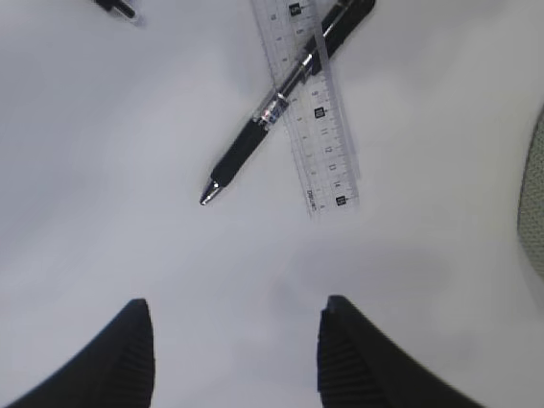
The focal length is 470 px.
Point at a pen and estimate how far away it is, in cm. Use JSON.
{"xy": [259, 129], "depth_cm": 24.6}
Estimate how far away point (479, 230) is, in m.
0.308
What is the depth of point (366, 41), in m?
0.244
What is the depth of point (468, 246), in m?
0.311
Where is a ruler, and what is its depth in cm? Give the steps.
Location: (315, 117)
Edges: (287, 108), (338, 94)
Size in the image = sqrt((338 - 287)^2 + (108 - 94)^2) = 53 px
Physical size ≈ 2.7 cm
Depth = focal length * physical size / size in the image = 470 * 2.7 / 53 = 23.9 cm
